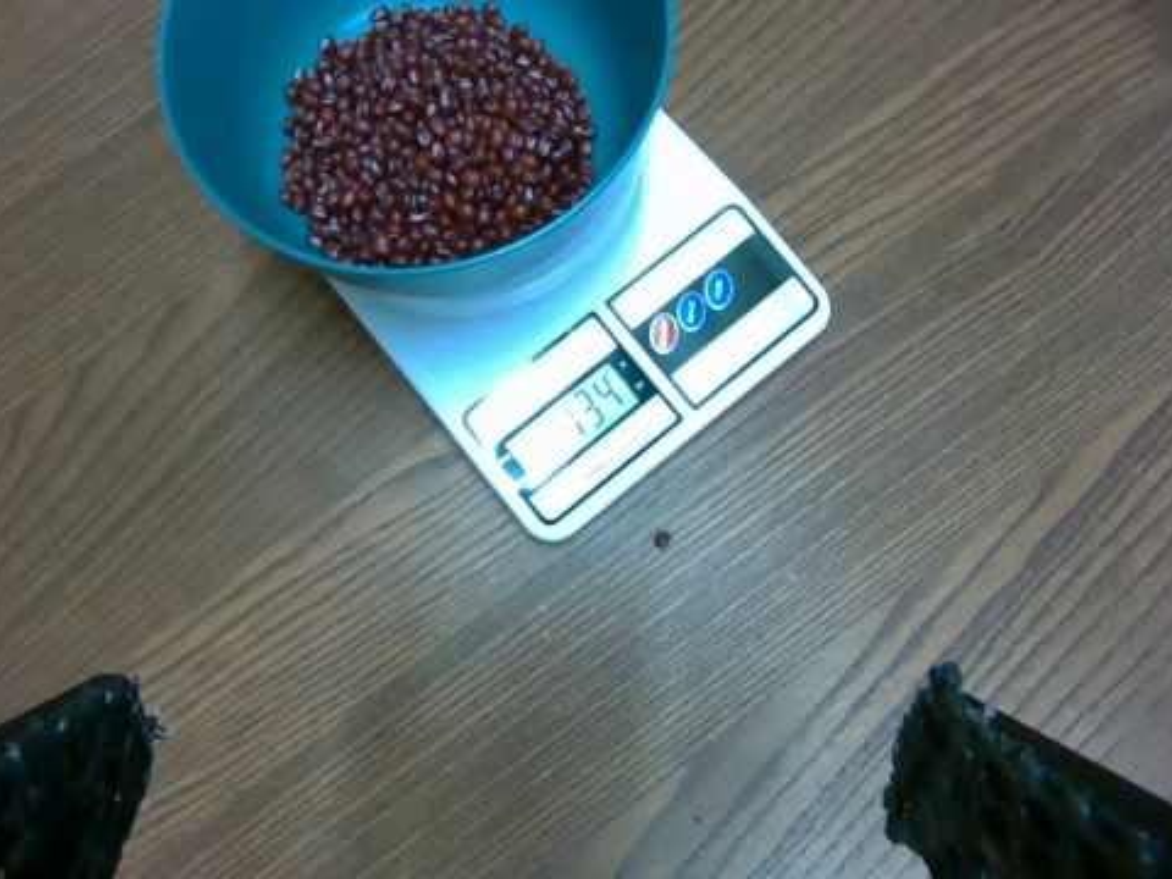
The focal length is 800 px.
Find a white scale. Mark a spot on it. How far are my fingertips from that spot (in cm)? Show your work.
Where the fingertips would meet: pixel (527, 723), depth ≈ 9.5 cm
White scale: pixel (692, 318), depth ≈ 31.3 cm
Forward = object depth - fingertip depth = 31.3 - 9.5 = 21.8 cm
Right of the fingertips ≈ 6.3 cm
Down from the fingertips ≈ -8.3 cm
Straight-line distance = √(forward² + right² + down²) = √(21.8² + 6.3² + (-8.3)²) = 24.2 cm
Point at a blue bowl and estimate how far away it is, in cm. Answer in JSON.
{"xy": [416, 123], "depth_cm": 29.7}
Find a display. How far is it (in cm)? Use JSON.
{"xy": [589, 401], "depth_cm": 30.9}
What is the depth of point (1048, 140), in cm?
33.9
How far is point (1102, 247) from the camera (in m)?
0.328
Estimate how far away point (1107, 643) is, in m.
0.296
